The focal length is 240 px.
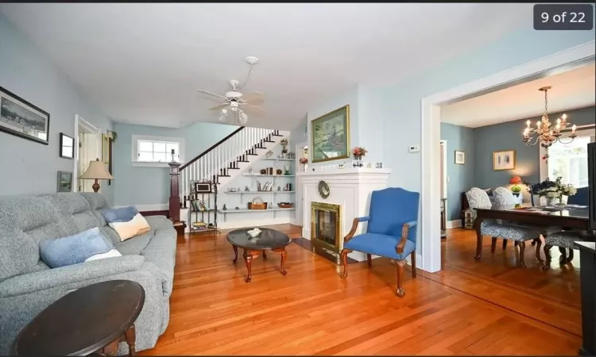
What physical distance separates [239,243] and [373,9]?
247 centimetres

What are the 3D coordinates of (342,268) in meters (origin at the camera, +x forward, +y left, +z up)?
(2.92, -0.53, -1.08)

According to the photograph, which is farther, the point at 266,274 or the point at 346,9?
the point at 266,274

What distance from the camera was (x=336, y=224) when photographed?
133 inches

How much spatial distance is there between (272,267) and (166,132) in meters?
5.01

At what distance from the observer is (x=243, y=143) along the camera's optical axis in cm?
608

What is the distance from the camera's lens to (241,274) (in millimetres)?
2775

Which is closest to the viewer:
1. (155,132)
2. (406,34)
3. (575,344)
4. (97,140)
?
(575,344)

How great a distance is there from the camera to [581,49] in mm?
924

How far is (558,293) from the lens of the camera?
2.20m

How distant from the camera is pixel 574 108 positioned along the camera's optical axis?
933 millimetres

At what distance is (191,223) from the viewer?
517cm

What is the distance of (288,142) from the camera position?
641cm

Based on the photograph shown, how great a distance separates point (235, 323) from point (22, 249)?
1.39 meters

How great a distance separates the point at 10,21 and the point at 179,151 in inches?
178

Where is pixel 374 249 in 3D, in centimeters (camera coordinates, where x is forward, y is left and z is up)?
(243, -76, -71)

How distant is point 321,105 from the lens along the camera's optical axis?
409cm

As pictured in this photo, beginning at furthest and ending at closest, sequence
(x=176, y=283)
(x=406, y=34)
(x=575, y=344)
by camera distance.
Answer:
1. (x=176, y=283)
2. (x=406, y=34)
3. (x=575, y=344)

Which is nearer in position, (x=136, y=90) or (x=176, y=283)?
(x=176, y=283)

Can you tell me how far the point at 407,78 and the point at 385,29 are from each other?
1241 millimetres

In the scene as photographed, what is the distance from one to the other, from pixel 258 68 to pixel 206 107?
6.06 feet

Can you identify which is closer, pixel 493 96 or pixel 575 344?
pixel 575 344

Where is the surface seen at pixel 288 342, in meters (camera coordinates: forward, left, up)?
(1.56, 0.06, -1.05)
